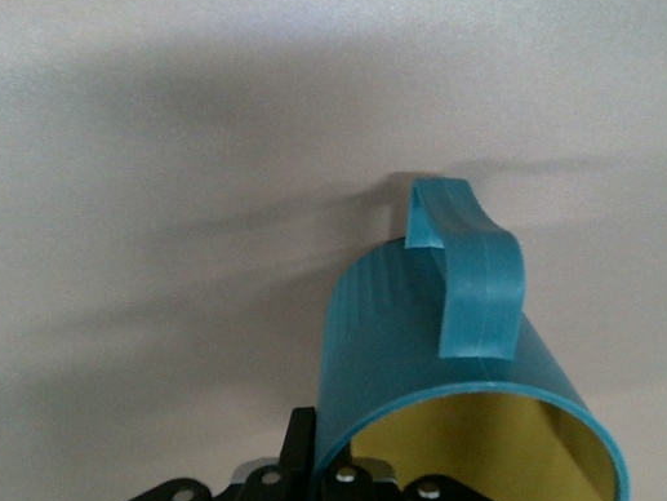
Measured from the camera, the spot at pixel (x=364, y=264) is 18.2 centimetres away.
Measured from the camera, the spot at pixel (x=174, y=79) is 16.7 centimetres away.
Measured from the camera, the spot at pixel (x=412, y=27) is 15.8 centimetres away.
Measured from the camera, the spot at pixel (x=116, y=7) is 15.9 centimetres away.
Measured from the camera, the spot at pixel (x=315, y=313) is 20.2 centimetres away.
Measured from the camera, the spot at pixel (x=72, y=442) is 23.3 centimetres away.
